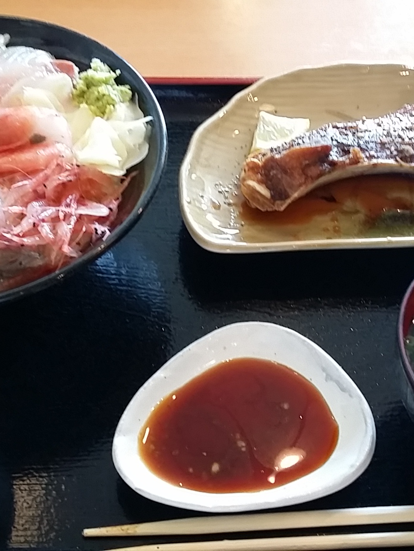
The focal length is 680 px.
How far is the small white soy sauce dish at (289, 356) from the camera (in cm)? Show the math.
Edge pixels: (116, 426), (375, 426)
Real span ≈ 10.2 cm
Apparent span = 375 - 116 = 259 px
Depth = focal length · real span / apparent span = 680 · 10.2 / 259 = 26.8 cm
